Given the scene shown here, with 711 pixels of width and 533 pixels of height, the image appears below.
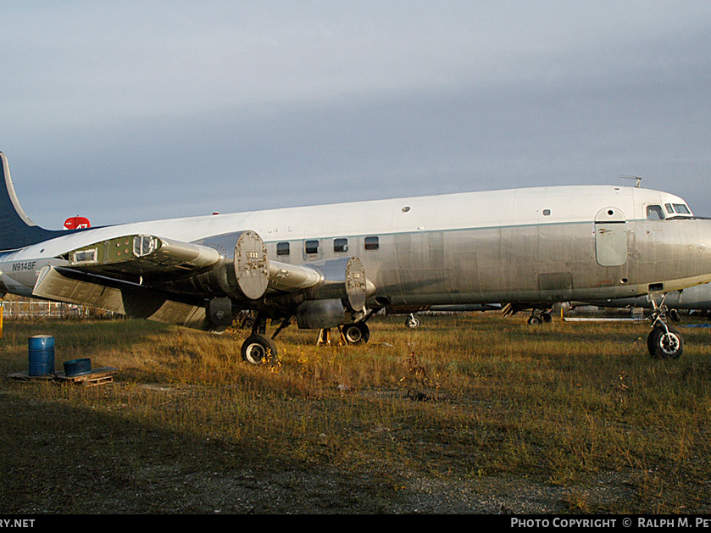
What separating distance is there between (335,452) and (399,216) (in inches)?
356

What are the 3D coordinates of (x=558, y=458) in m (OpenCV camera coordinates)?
(2.13, 2.02, 5.77)

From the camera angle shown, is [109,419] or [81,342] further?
[81,342]

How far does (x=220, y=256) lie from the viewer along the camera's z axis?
1087 centimetres

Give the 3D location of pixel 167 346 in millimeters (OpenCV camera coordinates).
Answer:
(-6402, 2711, 18581)

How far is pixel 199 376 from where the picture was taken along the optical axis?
11836 millimetres

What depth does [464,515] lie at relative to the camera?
4399 millimetres

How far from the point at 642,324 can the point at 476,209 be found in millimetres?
22792

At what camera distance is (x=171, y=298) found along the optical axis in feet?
42.7

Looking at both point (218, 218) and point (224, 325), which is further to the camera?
point (218, 218)

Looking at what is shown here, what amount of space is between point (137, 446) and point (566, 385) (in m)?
7.32

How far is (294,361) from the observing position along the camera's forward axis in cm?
1407

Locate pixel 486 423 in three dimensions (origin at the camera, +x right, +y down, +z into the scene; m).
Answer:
(1.78, 2.14, 7.50)

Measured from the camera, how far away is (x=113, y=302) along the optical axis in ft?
40.0

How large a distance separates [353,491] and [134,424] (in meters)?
4.12

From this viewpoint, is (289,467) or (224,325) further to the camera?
(224,325)

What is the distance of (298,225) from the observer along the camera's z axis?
602 inches

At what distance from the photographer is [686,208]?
44.1 feet

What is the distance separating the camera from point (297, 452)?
6197mm

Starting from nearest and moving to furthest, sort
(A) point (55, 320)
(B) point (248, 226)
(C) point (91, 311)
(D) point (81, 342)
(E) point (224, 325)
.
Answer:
(E) point (224, 325)
(B) point (248, 226)
(D) point (81, 342)
(A) point (55, 320)
(C) point (91, 311)

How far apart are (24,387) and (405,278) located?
8753 millimetres

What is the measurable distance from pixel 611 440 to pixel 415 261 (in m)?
7.88

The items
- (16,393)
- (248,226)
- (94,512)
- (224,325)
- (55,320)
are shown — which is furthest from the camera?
(55,320)
